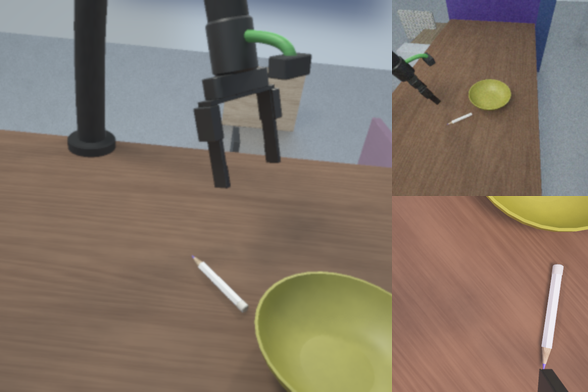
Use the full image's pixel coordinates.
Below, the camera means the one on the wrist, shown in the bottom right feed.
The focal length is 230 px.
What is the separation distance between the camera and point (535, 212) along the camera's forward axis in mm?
263

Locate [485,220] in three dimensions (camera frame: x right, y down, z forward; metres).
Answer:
(-0.006, -0.082, 0.260)

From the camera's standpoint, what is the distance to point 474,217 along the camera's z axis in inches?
10.18

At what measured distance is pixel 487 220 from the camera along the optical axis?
26.0 centimetres

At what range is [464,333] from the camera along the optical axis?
237mm

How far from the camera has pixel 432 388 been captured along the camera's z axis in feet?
0.735

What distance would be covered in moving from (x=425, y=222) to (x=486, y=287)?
0.322ft

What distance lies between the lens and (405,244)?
0.792 feet

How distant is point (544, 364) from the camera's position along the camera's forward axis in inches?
9.40

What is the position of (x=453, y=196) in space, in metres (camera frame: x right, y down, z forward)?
(-0.041, -0.111, 0.258)

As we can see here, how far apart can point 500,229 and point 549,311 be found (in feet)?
0.337

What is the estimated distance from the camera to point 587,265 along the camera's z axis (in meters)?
0.270
